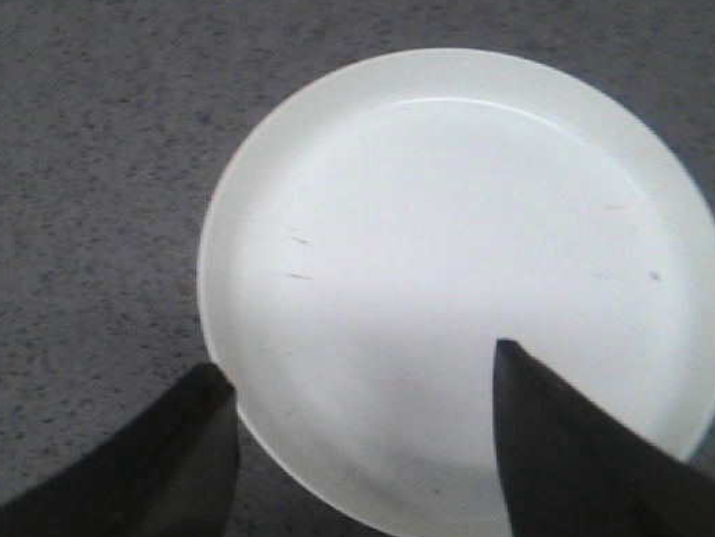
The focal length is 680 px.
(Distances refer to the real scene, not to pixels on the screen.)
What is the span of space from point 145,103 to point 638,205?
0.207 metres

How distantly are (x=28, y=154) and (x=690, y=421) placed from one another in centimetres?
27.4

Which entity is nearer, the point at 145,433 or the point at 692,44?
the point at 145,433

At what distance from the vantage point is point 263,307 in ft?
0.830

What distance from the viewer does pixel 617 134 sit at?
263mm

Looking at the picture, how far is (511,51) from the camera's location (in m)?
0.298

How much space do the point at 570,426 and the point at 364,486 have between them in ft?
0.495

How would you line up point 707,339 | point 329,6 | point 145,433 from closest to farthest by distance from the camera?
point 145,433 → point 707,339 → point 329,6

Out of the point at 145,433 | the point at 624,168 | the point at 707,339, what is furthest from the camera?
the point at 624,168

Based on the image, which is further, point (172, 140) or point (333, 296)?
point (172, 140)

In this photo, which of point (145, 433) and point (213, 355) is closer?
point (145, 433)

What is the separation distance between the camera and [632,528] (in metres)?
0.076

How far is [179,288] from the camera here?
261 millimetres

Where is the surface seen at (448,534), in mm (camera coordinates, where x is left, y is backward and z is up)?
(-29, -221, -85)

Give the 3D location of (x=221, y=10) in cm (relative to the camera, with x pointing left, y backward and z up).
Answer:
(6.3, -31.1, 11.9)

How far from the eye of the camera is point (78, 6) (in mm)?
315

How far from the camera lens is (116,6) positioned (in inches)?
12.37

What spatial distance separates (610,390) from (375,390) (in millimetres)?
82

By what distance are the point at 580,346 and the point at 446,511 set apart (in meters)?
0.075

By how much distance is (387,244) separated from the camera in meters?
0.263

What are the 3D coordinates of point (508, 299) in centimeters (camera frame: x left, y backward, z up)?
(-5.6, -25.2, -1.2)

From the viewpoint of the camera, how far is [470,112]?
0.916ft

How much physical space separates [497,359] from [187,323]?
0.518ft
